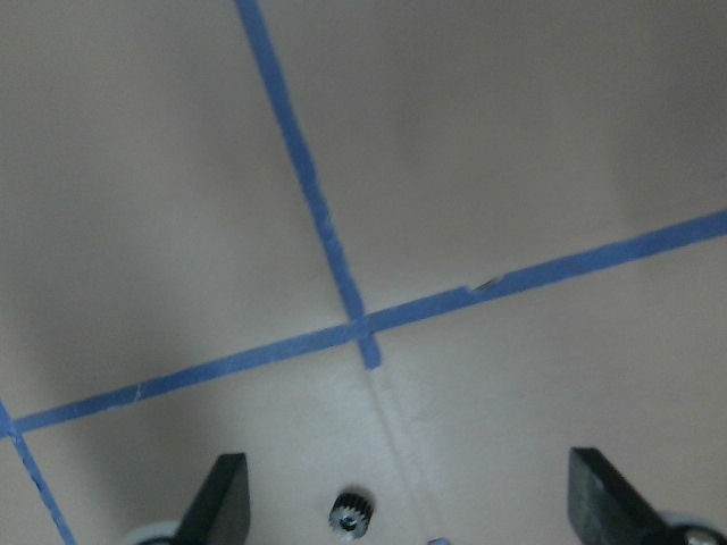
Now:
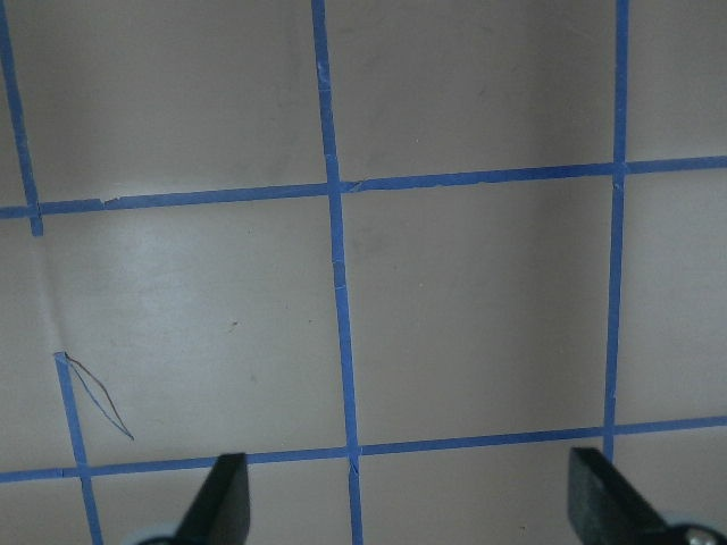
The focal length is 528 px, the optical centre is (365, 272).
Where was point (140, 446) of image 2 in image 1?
out of view
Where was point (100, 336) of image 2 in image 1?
[500, 508]
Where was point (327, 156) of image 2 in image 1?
out of view
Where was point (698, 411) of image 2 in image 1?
out of view
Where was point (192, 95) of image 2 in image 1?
[617, 46]
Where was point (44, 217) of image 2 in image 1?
[379, 334]
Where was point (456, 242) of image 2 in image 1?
out of view
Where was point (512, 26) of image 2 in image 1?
out of view
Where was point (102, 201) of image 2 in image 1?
[471, 288]
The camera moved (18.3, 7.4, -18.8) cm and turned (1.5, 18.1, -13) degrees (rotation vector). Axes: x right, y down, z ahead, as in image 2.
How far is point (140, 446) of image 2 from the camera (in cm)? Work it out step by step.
In image 1: out of view, so can't triangulate
Depth ≈ 48.0 cm
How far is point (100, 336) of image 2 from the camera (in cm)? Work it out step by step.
In image 1: (500, 508)
Lens distortion: small
Corrected for the turn = (500, 508) rotated by (-1.5, -18.1, 13) degrees = (275, 527)
Parallax in y = 527 − 336 = 191 px
Pixels from centre = 527 − 272 = 255 px
Depth = (focal length × move down − pixels from centre × move ahead) / parallax = (528 × 7.4 − 255 × (-18.8)) / 191 = (3907.2 − (-4794)) / 191 = 8701.2 / 191 = 45.6 cm
